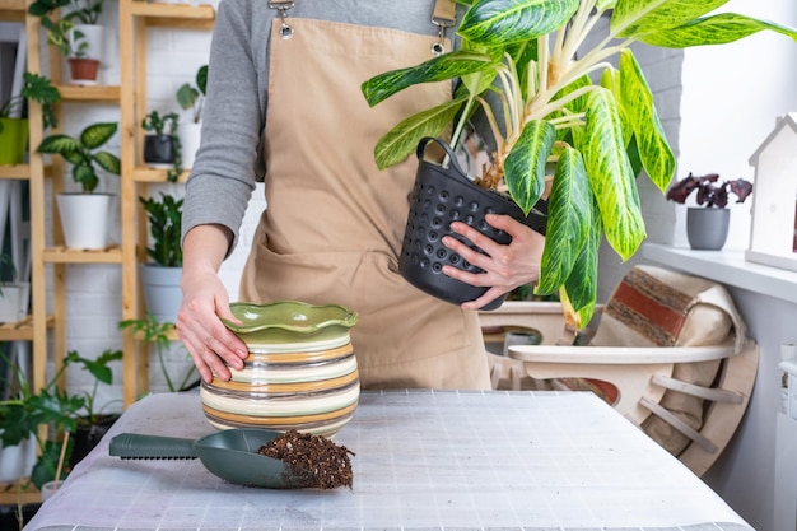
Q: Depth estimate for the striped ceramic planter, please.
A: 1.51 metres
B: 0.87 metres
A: A: 1.51 metres
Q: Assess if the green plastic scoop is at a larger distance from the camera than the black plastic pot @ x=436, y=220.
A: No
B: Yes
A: A: No
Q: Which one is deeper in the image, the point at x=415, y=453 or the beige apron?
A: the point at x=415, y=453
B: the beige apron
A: B: the beige apron
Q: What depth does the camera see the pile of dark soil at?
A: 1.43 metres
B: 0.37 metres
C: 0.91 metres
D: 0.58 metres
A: A: 1.43 metres
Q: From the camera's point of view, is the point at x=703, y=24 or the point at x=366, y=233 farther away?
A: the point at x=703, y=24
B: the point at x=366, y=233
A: B: the point at x=366, y=233
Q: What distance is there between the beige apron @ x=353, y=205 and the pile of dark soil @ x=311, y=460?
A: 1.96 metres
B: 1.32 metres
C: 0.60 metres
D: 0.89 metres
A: C: 0.60 metres
